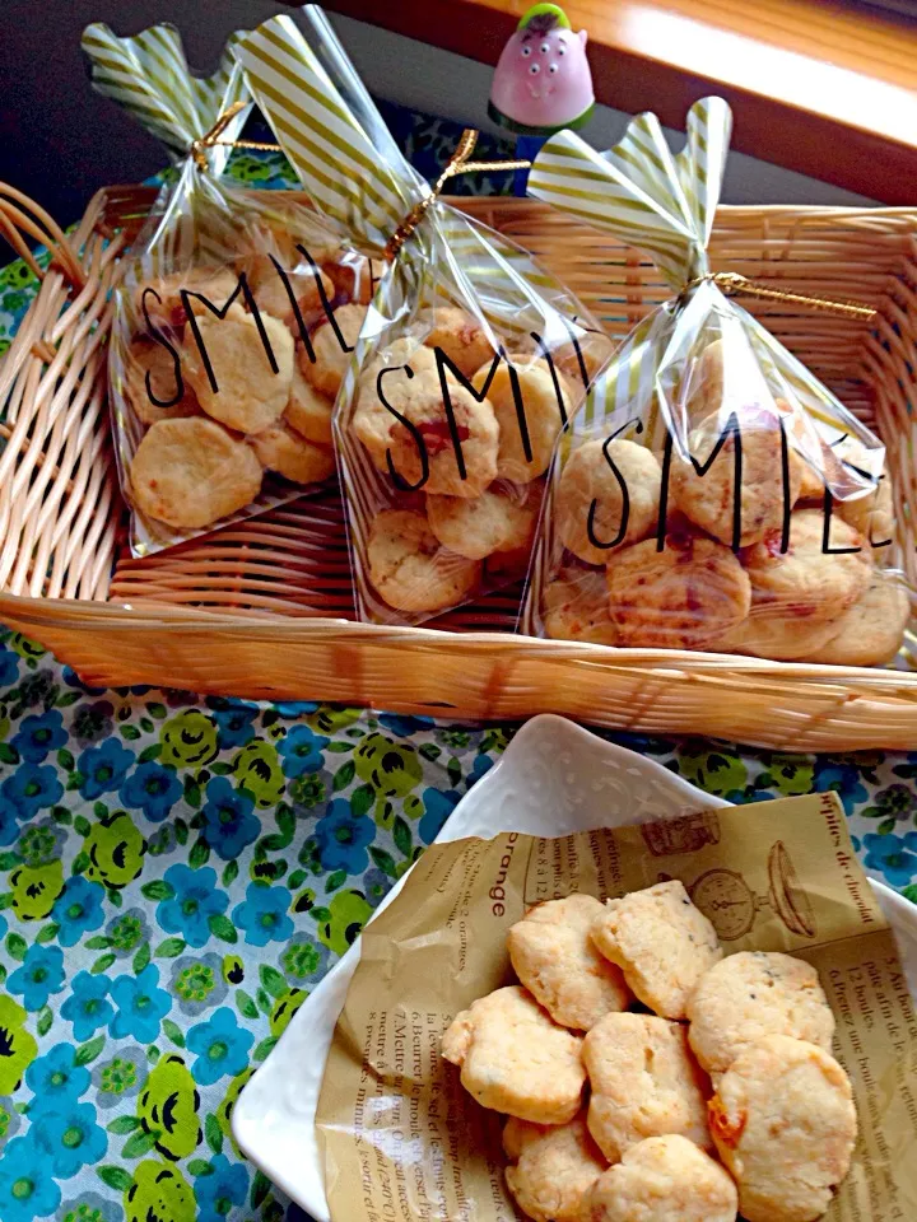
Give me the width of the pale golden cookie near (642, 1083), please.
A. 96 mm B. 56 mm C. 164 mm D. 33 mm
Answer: D
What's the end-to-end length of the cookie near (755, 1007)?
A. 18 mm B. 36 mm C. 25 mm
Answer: B
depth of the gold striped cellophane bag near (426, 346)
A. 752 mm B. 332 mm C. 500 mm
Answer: C
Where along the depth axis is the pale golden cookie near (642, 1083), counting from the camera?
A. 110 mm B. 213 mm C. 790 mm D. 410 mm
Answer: D
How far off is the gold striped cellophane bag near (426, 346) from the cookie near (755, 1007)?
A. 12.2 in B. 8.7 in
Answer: B
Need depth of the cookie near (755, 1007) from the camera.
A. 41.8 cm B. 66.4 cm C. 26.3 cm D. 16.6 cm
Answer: A
